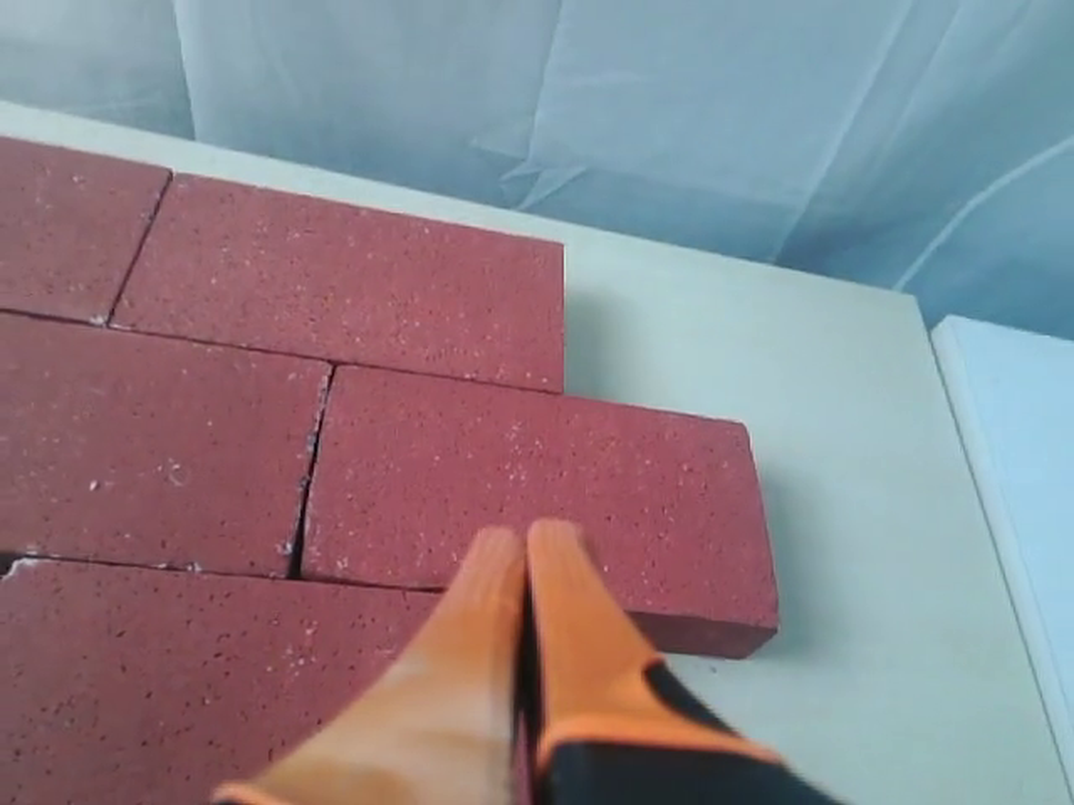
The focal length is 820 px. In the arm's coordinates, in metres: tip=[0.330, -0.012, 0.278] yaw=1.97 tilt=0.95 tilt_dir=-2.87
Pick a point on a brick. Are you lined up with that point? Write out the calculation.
Brick: at (247, 267)
Going straight down, the gripper lands at: (399, 798)
Error right in the picture ≈ -0.107 m
Error up in the picture ≈ 0.258 m
Picture right, in the arm's axes = (cos(yaw), sin(yaw)) = (cos(1.97), sin(1.97)) = (-0.389, 0.921)
Picture up, in the arm's axes = (-sin(yaw), cos(yaw)) = (-0.921, -0.389)
Move = error right × picture right + error up × picture up = -0.107 × (-0.389, 0.921) + 0.258 × (-0.921, -0.389) = (-0.196, -0.199) m
Target = tip + move = (0.330, -0.012) + (-0.196, -0.199) = (0.134, -0.211) m
Distance to move = √((-0.196)² + (-0.199)²) = 0.279 m
Lined up (within 0.02 m)? 0.279 ≥ 0.02, so no
